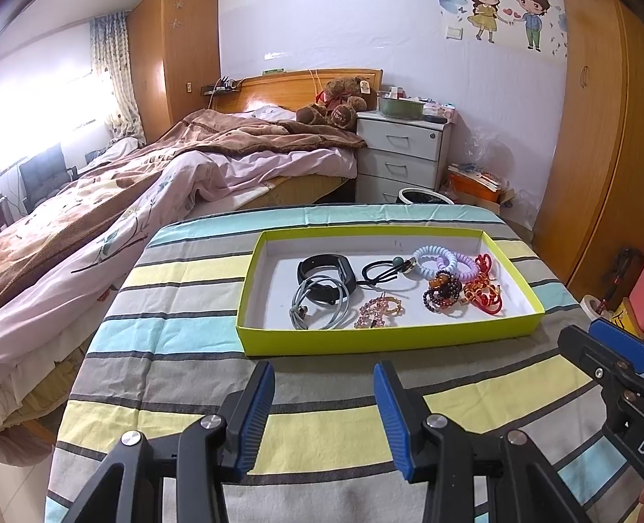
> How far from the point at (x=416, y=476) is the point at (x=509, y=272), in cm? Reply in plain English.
The distance separating the point at (x=509, y=272) and the point at (x=416, y=476) is roughly 28.6 centimetres.
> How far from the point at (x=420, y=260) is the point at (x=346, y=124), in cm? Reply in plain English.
The distance separating the point at (x=346, y=124) and the point at (x=420, y=260) is roughly 108.9 centimetres.
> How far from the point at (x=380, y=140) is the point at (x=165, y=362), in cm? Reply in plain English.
The distance separating the point at (x=165, y=362) and the point at (x=380, y=140) is roughly 123.7 centimetres.
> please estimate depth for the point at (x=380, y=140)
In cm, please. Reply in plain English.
From where the picture was taken, the point at (x=380, y=140) is about 117.9 centimetres away.
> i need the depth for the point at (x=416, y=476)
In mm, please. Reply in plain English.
In this image, the depth of the point at (x=416, y=476) is roughly 54 millimetres.
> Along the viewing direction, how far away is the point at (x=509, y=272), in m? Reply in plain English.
The z-distance from the camera to the point at (x=509, y=272) is 0.264 metres.
